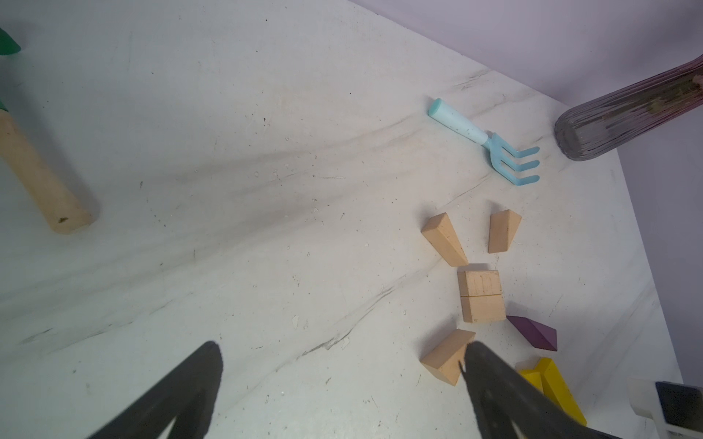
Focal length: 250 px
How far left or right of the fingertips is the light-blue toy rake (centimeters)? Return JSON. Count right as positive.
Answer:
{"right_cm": 14.2}
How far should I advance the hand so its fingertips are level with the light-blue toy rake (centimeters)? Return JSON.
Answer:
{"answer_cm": 32.3}
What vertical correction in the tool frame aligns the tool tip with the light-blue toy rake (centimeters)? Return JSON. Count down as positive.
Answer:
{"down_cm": -5.0}
